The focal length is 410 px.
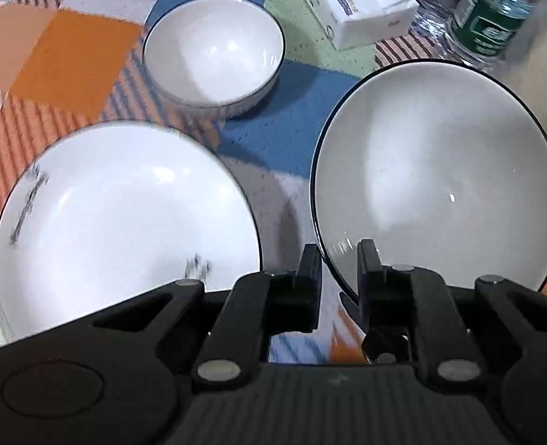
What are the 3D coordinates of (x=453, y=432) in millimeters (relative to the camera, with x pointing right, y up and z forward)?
(24, -31, 49)

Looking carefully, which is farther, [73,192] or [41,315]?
[73,192]

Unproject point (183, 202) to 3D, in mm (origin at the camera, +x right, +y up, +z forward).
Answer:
(-67, 13, 301)

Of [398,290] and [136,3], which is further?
[136,3]

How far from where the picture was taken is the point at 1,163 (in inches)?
12.94

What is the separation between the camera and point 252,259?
274 mm

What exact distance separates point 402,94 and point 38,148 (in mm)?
328

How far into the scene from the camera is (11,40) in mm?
370

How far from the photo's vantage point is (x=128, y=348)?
7.1cm

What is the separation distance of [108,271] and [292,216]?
15.3cm

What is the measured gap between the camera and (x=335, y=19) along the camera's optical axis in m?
0.35

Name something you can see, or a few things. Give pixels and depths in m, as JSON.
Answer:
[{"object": "white plate", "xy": [123, 213], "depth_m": 0.300}, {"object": "tablecloth", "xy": [74, 49], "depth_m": 0.370}]

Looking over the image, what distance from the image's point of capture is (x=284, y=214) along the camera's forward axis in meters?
0.33

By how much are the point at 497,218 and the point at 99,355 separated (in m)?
0.17

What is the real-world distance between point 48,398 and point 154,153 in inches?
10.11

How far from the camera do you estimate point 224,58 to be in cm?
35.4

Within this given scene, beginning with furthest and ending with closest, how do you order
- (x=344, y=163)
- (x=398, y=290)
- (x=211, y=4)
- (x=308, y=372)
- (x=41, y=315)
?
(x=211, y=4) → (x=41, y=315) → (x=344, y=163) → (x=398, y=290) → (x=308, y=372)

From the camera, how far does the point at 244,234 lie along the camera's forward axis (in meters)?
0.28
